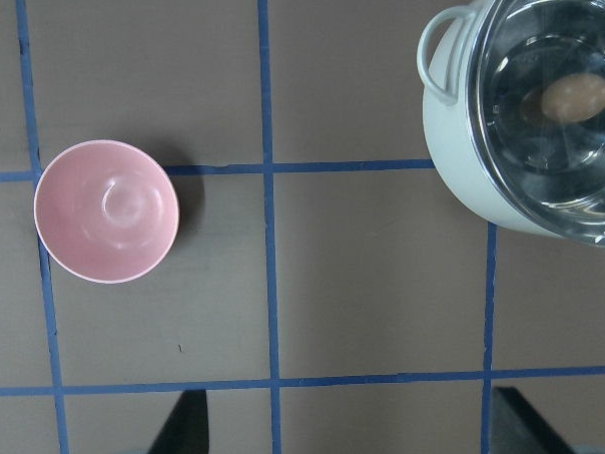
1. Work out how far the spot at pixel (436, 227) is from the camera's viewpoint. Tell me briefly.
Maybe 495 mm.
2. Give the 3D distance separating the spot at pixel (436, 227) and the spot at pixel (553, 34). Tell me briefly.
Around 211 mm.
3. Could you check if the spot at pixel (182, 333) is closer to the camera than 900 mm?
yes
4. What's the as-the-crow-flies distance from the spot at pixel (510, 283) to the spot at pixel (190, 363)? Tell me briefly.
Roughly 362 mm in a straight line.
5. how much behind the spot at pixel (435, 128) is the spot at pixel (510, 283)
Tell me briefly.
83 mm farther.
